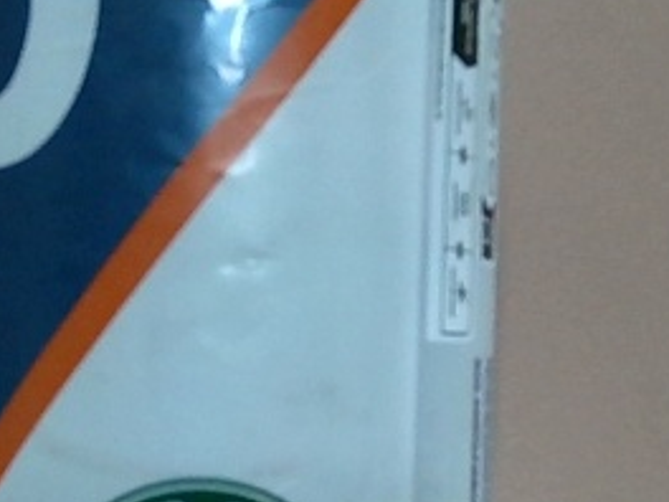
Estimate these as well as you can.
the camera and the surface at (530, 475) less than 100 millimetres apart? (yes/no)
No.
the camera and the surface at (622, 335) less than 300 millimetres apart? (yes/no)
Yes.
the camera and the surface at (467, 140) less than 50 millimetres apart? (yes/no)
No.
the camera and the surface at (112, 249) less than 38 millimetres apart? (yes/no)
No.
the camera and the surface at (622, 305) less than 490 millimetres apart? (yes/no)
Yes.
the camera and the surface at (57, 482) less than 50 millimetres apart? (yes/no)
No.
